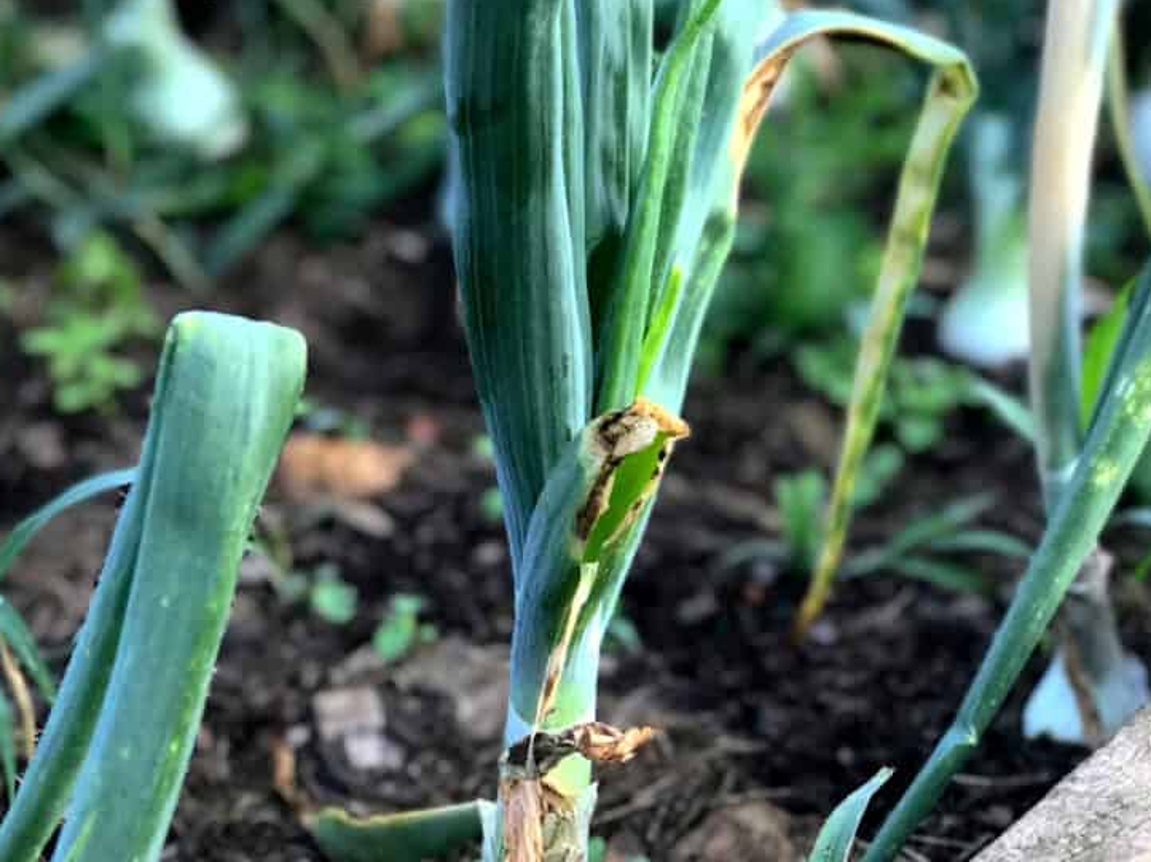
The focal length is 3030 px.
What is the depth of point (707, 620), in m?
1.156
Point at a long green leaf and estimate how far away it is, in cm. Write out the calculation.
Pixel: (899, 231)
Edge pixels: (802, 626), (880, 26)
Size in the image = sqrt((880 - 802)^2 + (626 - 26)^2) = 605 px
Real size ≈ 18.9 cm
Depth = focal length * real size / size in the image = 3030 * 18.9 / 605 = 94.7 cm
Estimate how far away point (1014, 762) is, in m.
1.019
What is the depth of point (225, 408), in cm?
67.5
